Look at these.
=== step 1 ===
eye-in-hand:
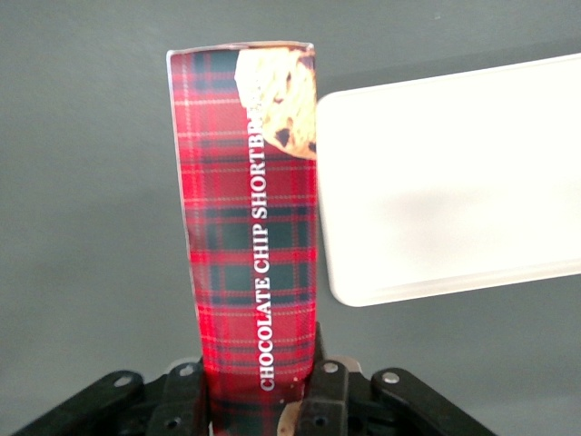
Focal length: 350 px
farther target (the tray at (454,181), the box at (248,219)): tray
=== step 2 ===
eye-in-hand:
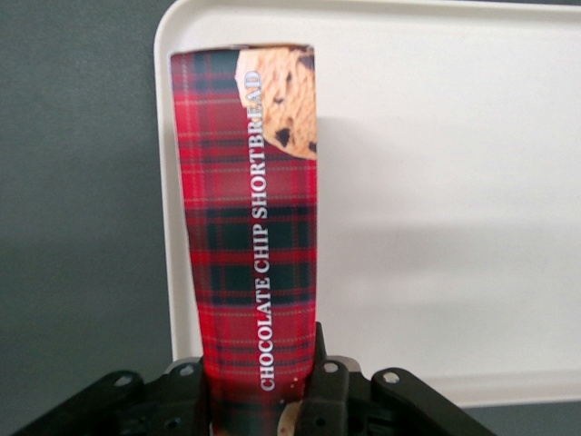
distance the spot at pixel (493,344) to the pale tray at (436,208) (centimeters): 11.5
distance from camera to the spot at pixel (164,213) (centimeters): 22.3
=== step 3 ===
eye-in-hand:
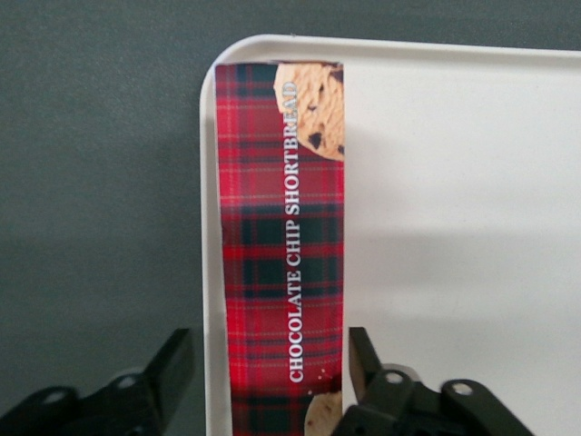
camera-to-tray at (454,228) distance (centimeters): 20.7
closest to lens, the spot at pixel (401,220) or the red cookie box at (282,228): red cookie box at (282,228)
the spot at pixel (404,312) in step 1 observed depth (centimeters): 47.0
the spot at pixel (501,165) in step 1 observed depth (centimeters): 42.5
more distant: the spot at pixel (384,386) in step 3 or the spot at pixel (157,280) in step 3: spot at pixel (157,280) in step 3
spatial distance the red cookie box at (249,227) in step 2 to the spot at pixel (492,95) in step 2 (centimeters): 21.3
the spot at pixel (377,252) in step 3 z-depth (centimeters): 20.4
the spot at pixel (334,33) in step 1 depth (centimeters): 38.5
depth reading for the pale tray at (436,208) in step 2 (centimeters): 24.0
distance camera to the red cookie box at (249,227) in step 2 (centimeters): 10.2
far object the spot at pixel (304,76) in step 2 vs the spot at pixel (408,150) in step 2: spot at pixel (408,150) in step 2
